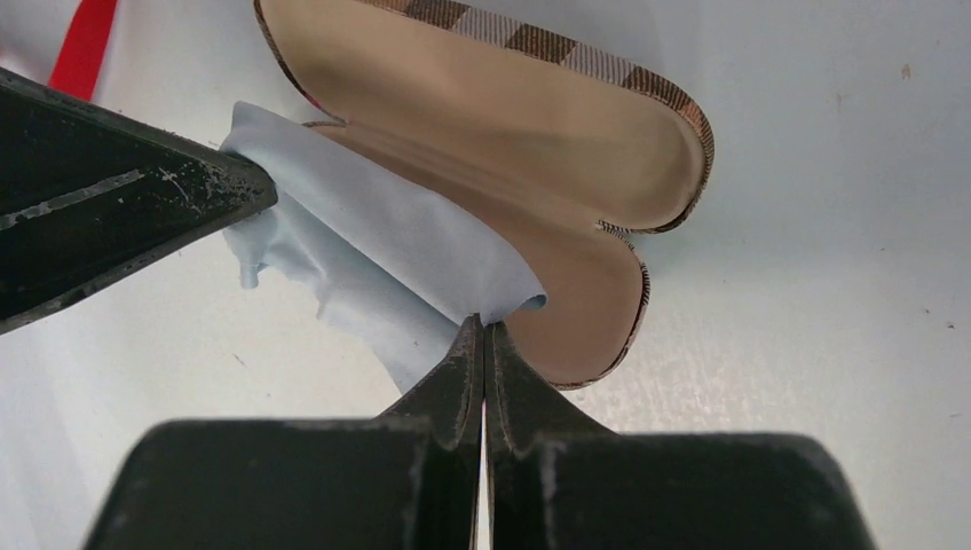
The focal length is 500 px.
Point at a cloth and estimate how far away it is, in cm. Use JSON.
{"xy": [402, 264], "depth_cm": 15.1}
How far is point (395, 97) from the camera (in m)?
0.181
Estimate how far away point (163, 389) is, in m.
0.299
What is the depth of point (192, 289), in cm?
27.0
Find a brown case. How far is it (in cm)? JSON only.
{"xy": [523, 123], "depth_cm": 16.2}
